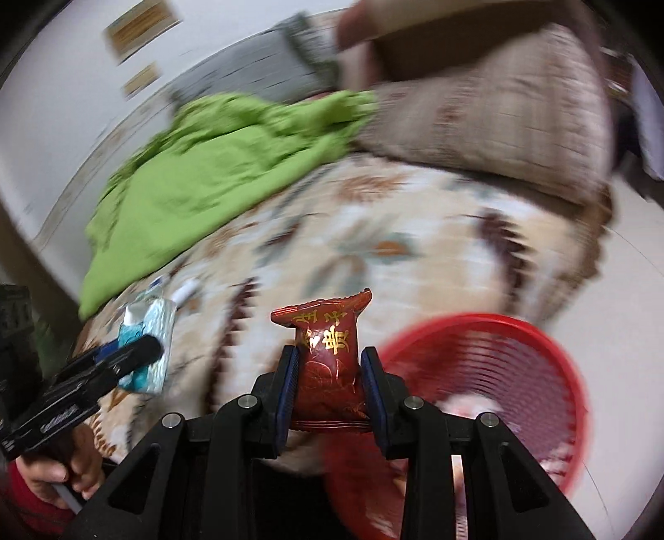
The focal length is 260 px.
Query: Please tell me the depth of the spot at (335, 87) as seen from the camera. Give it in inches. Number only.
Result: 32.2
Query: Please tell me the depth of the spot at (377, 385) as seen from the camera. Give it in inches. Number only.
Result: 3.4
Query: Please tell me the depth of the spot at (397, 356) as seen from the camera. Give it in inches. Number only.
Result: 8.4
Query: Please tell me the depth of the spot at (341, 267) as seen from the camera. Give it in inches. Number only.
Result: 12.7
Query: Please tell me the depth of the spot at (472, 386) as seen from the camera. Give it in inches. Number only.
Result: 8.3
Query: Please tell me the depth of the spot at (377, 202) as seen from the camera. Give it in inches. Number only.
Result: 16.2
